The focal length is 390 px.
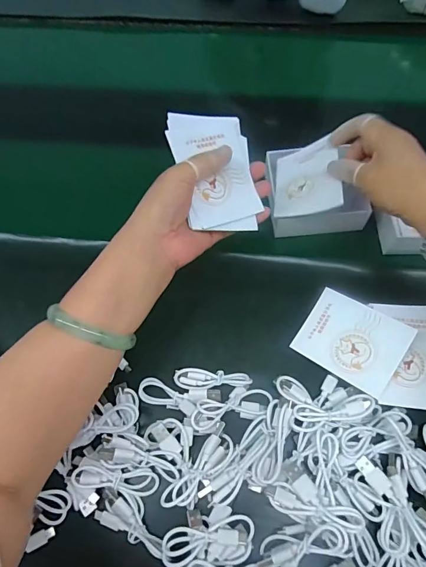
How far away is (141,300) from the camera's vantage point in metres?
0.306

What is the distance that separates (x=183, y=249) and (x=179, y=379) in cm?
12.2

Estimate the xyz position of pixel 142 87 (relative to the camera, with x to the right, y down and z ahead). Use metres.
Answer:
(-0.166, -0.461, 0.916)

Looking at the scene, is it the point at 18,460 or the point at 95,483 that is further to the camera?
the point at 95,483

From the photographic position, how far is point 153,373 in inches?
14.60

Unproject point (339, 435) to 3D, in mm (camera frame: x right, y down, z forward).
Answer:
(106, 127, 326)

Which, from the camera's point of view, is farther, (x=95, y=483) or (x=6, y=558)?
(x=95, y=483)

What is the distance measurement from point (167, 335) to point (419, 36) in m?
0.623

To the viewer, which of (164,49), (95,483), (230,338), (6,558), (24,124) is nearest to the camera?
(6,558)

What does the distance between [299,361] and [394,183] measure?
178mm

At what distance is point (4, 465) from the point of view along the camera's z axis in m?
0.246

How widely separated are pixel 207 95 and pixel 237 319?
0.689 meters

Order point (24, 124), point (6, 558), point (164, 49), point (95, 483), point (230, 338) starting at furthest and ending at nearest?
point (24, 124) → point (164, 49) → point (230, 338) → point (95, 483) → point (6, 558)

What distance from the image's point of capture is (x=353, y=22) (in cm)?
59.5

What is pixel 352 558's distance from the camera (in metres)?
0.298

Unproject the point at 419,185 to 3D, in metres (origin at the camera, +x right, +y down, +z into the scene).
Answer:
(0.166, -0.079, 0.312)

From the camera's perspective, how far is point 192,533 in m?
0.303

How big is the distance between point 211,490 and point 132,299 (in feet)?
0.550

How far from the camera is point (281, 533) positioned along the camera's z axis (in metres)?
0.306

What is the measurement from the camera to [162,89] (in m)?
0.915

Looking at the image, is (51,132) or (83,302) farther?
(51,132)

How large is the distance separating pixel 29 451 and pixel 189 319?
7.28 inches

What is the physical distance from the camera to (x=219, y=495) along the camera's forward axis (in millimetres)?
313
